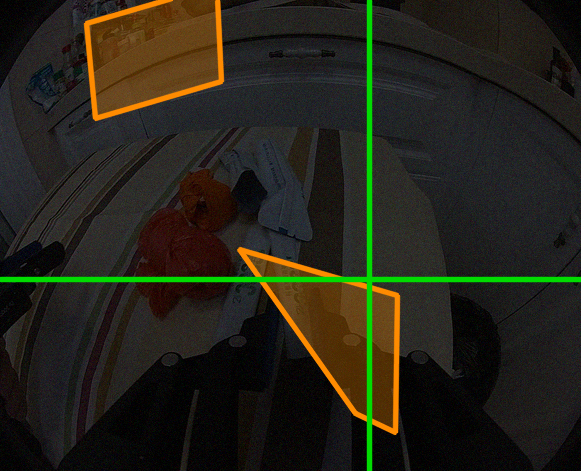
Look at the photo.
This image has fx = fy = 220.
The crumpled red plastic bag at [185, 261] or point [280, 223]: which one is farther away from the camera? point [280, 223]
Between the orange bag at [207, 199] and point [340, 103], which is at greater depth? point [340, 103]
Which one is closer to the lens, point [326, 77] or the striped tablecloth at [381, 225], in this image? striped tablecloth at [381, 225]
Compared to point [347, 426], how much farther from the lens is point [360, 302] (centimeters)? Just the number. 4.6
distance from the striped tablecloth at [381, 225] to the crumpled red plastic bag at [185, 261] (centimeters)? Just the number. 14.2
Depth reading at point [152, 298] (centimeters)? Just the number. 11.1
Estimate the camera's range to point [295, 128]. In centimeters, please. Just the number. 30.2
